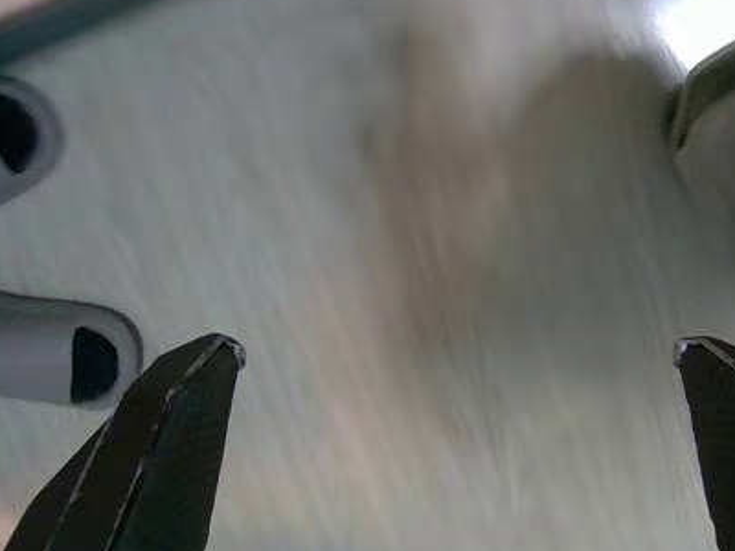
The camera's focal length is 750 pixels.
Operator: From where this photo was taken, how far away is point column 116, row 421? Roughly is fine. Spell it out.
Robot: nine centimetres
Operator: Guess how far point column 315, row 155 is from the lens. Roughly is fine. Spell it out.
Robot: fifty-nine centimetres
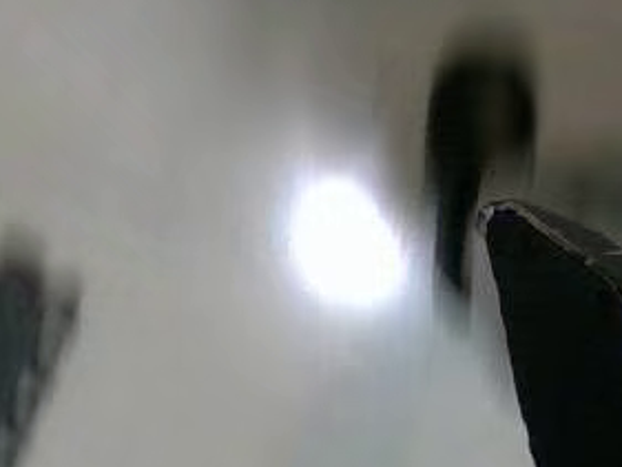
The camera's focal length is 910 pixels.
Operator: From where this photo was taken, how far away is point column 576, row 386? Roughly is fine. Spell it out.
Robot: ten centimetres
Operator: Guess how far point column 144, row 237 is from the lens. Roughly is fine. Spell it out.
Robot: sixty-five centimetres
